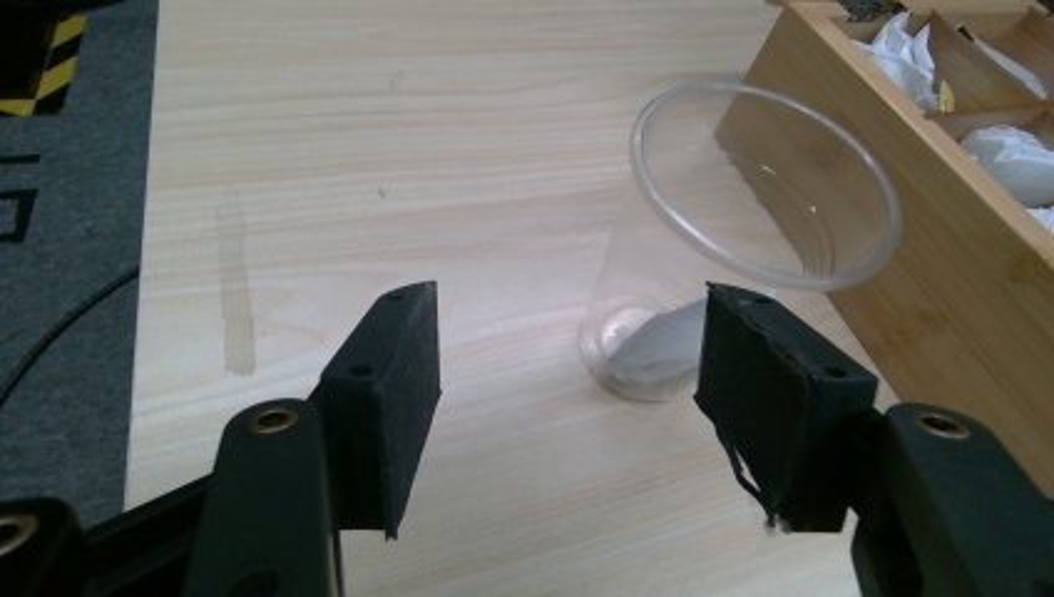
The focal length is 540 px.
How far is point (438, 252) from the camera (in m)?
0.223
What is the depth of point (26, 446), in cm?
75.0
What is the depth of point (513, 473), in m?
0.178
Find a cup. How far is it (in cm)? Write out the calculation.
Pixel: (761, 205)
Opposite edges: (592, 297), (847, 132)
Apparent size = √((847 - 592)² + (297 - 132)²) = 304 px
Real size ≈ 8.8 cm
Depth = focal length × real size / apparent size = 540 × 8.8 / 304 = 15.6 cm
